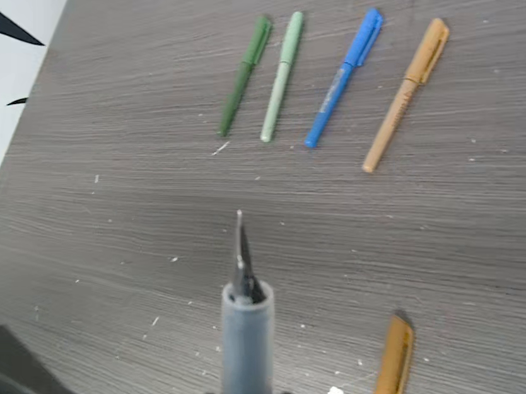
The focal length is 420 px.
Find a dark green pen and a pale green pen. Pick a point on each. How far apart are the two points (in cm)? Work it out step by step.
Dark green pen: pixel (250, 60), depth ≈ 46.3 cm
Pale green pen: pixel (296, 17), depth ≈ 44.5 cm
Offset in the image plane ≈ 6.1 cm
Depth offset = 46.3 - 44.5 = 1.8 cm
Distance = √(offset in the image plane² + depth offset²) = √(6.1² + 1.8²) = 6.4 cm
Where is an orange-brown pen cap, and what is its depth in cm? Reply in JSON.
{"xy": [397, 351], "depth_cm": 28.6}
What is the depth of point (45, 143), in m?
0.63
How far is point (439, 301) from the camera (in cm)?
29.3
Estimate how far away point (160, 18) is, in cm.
60.0
